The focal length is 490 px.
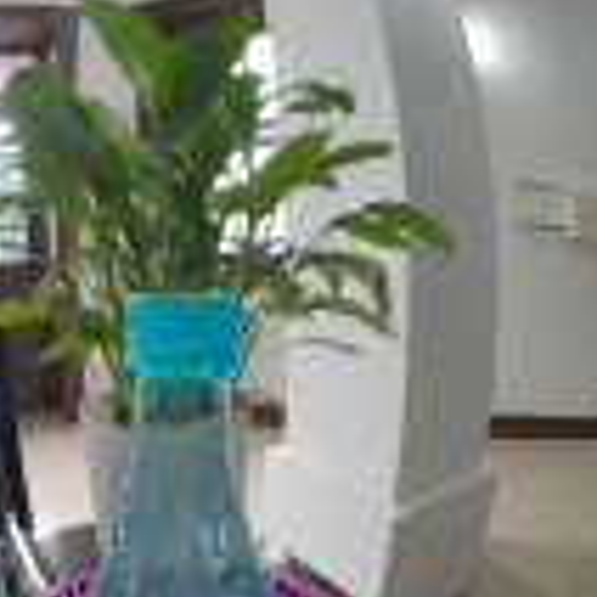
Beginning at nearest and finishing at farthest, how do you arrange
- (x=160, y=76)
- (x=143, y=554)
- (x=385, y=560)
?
(x=143, y=554)
(x=160, y=76)
(x=385, y=560)

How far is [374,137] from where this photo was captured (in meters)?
1.092

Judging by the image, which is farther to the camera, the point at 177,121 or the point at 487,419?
the point at 487,419

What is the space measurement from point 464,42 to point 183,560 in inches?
60.79

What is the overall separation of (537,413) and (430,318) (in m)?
2.271

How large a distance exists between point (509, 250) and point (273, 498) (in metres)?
2.293

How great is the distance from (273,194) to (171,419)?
0.336 m

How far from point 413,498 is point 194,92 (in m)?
1.068

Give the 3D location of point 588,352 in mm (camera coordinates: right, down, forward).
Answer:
(1895, 242, 2713)

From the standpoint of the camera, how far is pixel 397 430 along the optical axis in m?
1.084

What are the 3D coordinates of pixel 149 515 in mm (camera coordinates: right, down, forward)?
(-28, 42, 86)

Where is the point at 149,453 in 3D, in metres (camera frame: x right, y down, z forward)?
(-0.029, 0.031, 0.091)

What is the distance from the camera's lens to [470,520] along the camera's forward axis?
1.255 meters

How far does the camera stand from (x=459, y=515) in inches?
47.64

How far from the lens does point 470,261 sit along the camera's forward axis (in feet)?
3.981

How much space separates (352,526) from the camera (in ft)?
3.731

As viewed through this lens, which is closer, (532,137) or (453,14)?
(453,14)

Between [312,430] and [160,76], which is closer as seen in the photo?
[160,76]

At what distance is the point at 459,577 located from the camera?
4.186ft

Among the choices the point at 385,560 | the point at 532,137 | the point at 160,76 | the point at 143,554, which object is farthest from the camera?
the point at 532,137

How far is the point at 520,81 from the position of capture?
272.7 cm

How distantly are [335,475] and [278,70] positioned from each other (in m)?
1.101

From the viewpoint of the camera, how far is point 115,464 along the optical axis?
387 mm
